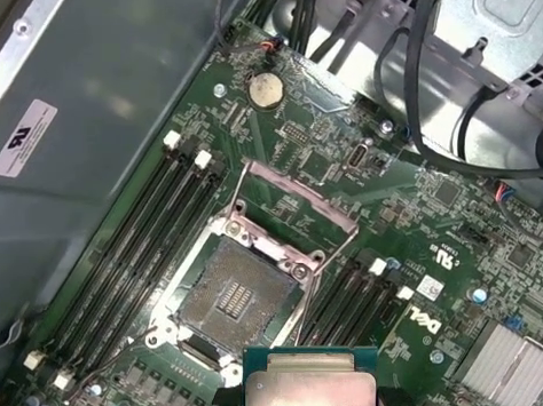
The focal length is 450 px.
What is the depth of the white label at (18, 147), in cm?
16.1
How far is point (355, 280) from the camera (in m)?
0.27
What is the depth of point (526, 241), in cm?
27.4
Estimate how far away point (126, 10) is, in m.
0.17
